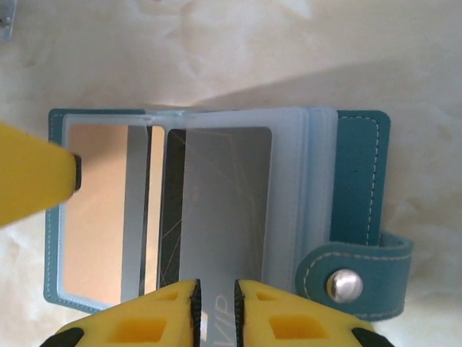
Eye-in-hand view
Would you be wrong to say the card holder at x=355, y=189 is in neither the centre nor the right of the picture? yes
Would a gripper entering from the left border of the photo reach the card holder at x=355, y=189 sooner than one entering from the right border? no
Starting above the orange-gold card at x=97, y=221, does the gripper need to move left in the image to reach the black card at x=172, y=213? no
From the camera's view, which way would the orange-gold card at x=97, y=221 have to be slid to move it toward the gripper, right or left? right
